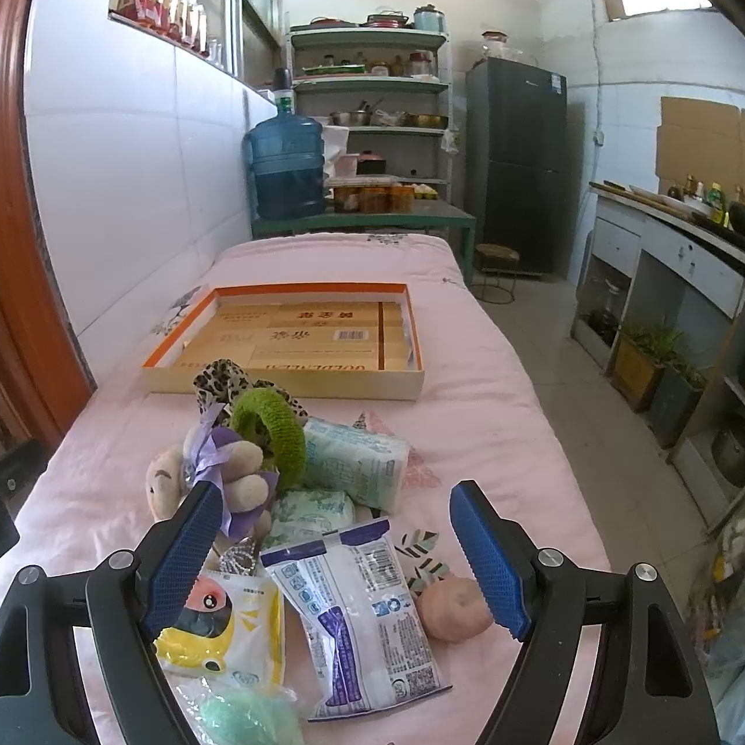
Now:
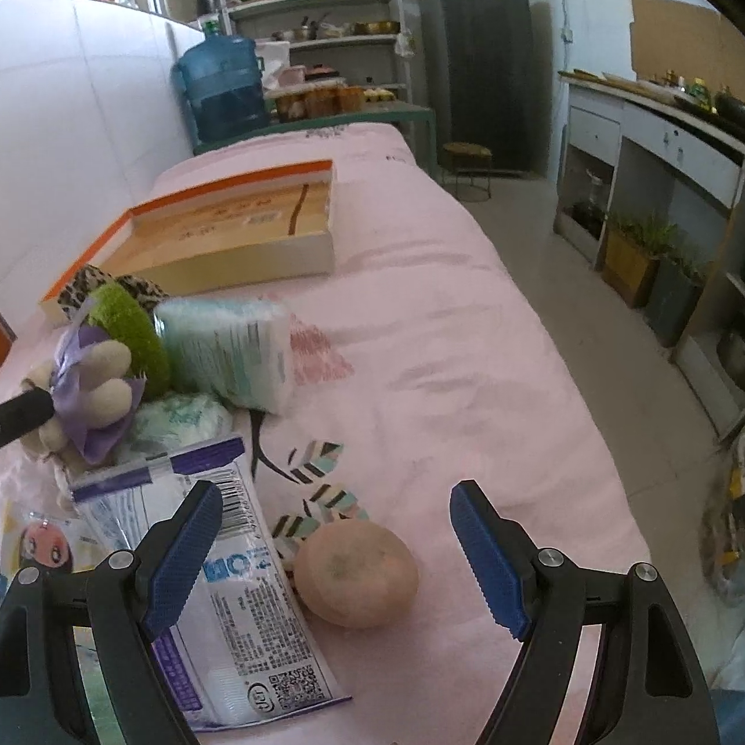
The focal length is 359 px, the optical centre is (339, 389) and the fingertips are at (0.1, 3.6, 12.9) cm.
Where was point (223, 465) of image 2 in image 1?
[376, 539]
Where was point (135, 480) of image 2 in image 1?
[314, 549]
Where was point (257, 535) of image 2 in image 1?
[403, 586]
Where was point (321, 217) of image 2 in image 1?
[403, 346]
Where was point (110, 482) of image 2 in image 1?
[294, 550]
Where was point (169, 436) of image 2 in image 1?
[319, 518]
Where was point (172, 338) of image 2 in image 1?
[318, 456]
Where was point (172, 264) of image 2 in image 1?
[286, 371]
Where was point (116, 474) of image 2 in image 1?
[297, 544]
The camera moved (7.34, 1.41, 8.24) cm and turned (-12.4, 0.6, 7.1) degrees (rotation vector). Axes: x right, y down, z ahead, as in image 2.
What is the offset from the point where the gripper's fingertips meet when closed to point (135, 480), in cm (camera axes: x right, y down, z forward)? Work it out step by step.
Match in image 1: (314, 549)
Lens distortion: too large to triangulate
Depth by eye ≈ 12.0 cm
Right of the camera ≈ -7.9 cm
Down from the camera ≈ 3.5 cm
Offset = (right, down, depth) - fingertips = (-7.9, 3.5, 12.0) - (0.1, 3.6, 12.9) = (-8.0, -0.1, -0.9) cm
Between the fingers? no
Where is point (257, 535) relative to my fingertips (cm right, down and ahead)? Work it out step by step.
Match in image 1: (403, 586)
Lens distortion: too large to triangulate
Depth by eye ≈ 11.7 cm
Right of the camera ≈ -2.9 cm
Down from the camera ≈ 5.2 cm
Offset = (right, down, depth) - fingertips = (-2.9, 5.2, 11.7) - (0.1, 3.6, 12.9) = (-3.0, 1.6, -1.2) cm
Between the fingers? maybe
